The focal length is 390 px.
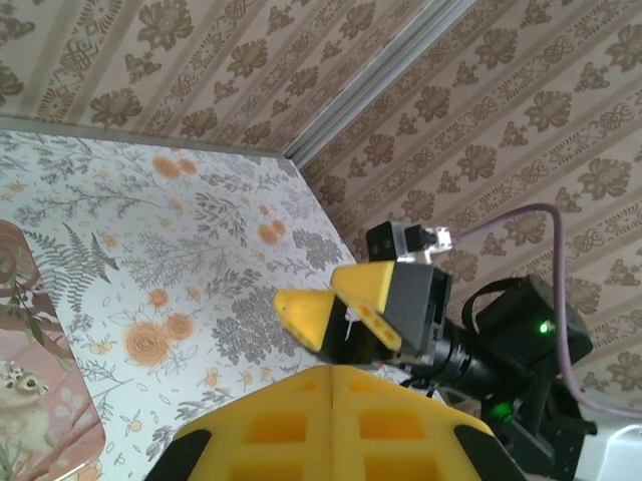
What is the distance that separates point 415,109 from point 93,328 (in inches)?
25.46

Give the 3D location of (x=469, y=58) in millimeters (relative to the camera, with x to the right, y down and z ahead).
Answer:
(260, -326, 692)

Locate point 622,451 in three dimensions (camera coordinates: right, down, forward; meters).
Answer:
(0.232, 0.164, 0.302)

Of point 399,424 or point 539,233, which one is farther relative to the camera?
point 539,233

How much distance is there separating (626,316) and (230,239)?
2.067 ft

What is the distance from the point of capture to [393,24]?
685 mm

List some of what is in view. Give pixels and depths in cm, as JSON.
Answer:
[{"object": "tin", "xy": [30, 381], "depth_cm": 23.2}]

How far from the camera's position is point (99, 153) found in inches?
18.94

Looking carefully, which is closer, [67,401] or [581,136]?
[67,401]

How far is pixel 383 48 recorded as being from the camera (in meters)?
0.734

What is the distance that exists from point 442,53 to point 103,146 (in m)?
0.591

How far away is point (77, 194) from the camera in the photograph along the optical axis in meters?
0.426

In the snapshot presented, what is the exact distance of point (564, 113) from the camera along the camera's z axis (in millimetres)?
628

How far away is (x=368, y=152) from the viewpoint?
2.667 ft

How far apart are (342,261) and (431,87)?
369 millimetres

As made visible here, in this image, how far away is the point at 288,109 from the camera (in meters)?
0.745

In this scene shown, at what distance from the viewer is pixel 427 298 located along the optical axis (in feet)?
0.838

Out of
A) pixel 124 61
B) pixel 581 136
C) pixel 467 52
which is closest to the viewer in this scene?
pixel 124 61
